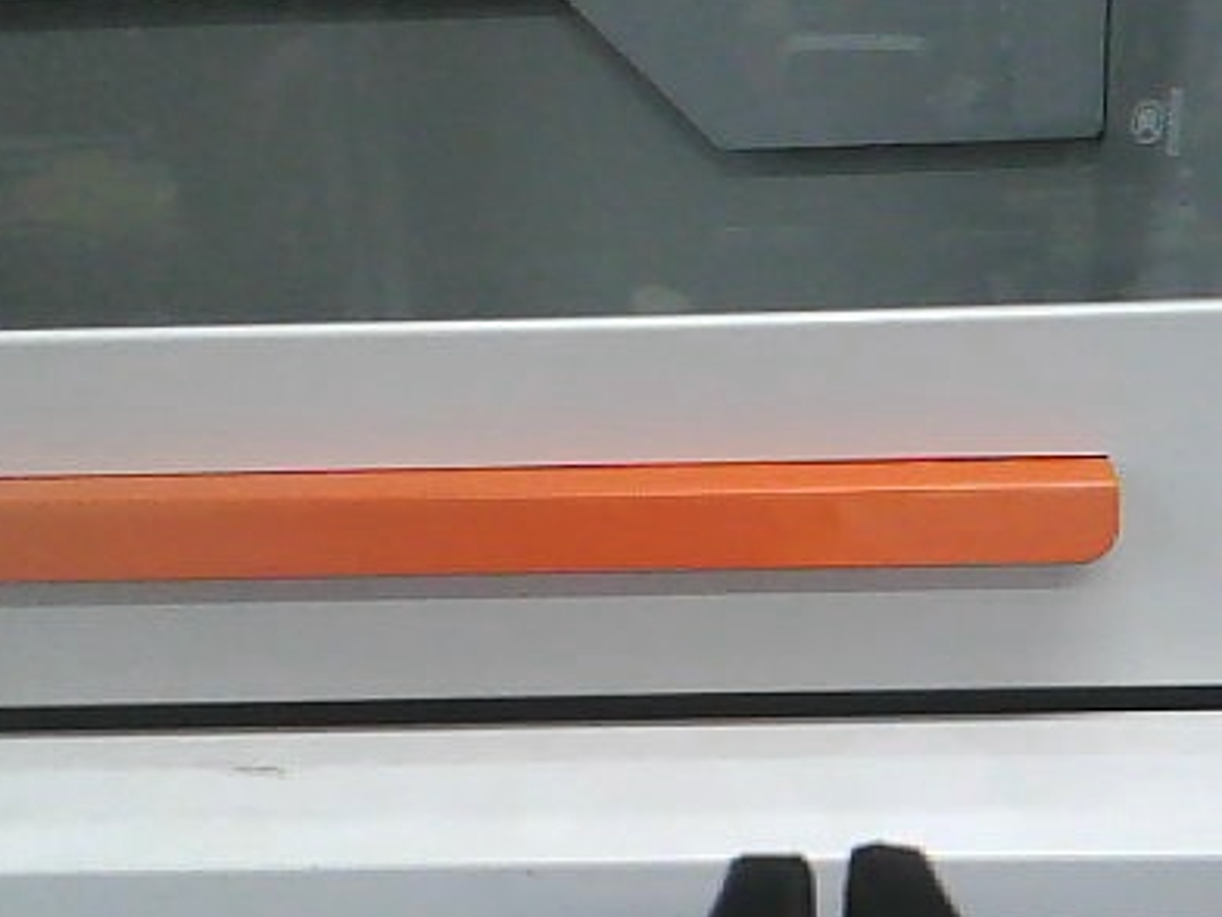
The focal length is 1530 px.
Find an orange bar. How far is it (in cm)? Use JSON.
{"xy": [877, 513], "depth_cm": 38.9}
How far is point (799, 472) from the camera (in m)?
0.399
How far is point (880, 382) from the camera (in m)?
0.398
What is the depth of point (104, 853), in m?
0.377
